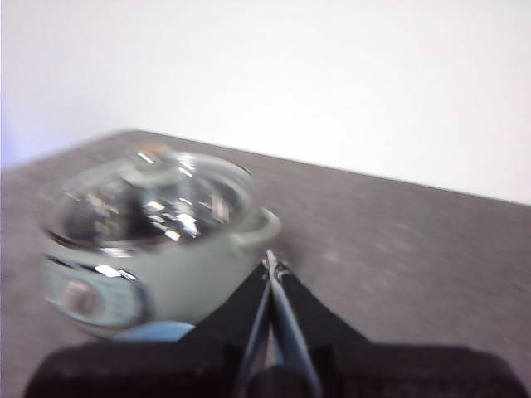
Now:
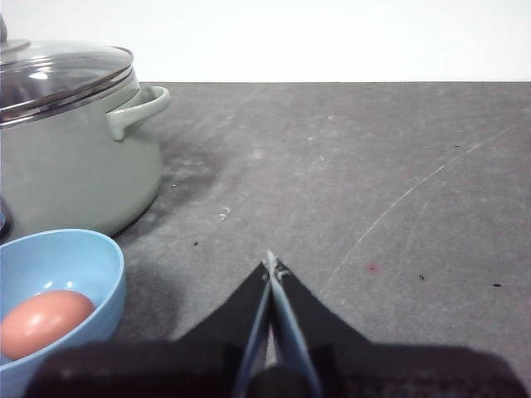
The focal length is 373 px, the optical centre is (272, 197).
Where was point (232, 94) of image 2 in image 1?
[315, 178]
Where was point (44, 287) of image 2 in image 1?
hidden
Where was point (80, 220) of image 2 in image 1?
[197, 313]
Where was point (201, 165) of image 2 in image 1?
[284, 257]
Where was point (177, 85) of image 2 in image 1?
[267, 158]
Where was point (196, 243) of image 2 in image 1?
hidden
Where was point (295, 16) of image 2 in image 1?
[383, 120]
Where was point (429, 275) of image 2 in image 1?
out of view
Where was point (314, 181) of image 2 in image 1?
[381, 297]
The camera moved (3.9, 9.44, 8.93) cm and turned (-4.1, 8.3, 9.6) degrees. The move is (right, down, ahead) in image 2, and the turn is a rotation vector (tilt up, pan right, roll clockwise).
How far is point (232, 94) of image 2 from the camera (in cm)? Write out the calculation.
Match in image 1: (315, 178)
Lens distortion: small
Without the rotation = (315, 178) rotated by (4.1, -8.3, -9.6) degrees = (255, 149)
Shift in y = 149 − 94 = 55 px
Pixels from centre = 149 − 197 = -48 px
Depth = (focal length × move down − pixels from centre × move ahead) ÷ shift = (373 × 9.44 − (-48) × 8.93) ÷ 55 = (3521.12 − (-428.64)) ÷ 55 = 3949.76 ÷ 55 = 71.8 cm
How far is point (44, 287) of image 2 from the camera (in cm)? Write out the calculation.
Match in image 1: hidden, so can't triangulate
Estimated depth ≈ 28.2 cm
